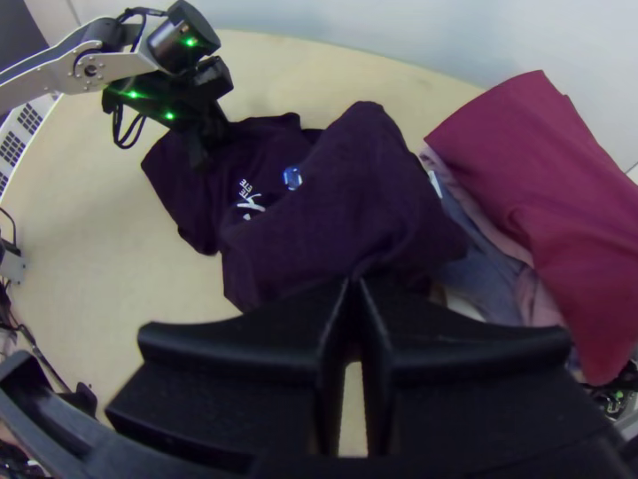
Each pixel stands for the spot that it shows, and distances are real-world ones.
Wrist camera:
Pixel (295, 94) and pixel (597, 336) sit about 505 mm from each other.
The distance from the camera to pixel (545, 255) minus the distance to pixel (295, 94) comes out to -275 mm.
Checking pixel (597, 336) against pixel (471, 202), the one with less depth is pixel (597, 336).
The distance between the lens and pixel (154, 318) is 356 mm.
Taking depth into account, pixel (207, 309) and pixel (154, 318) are 84 mm apart.
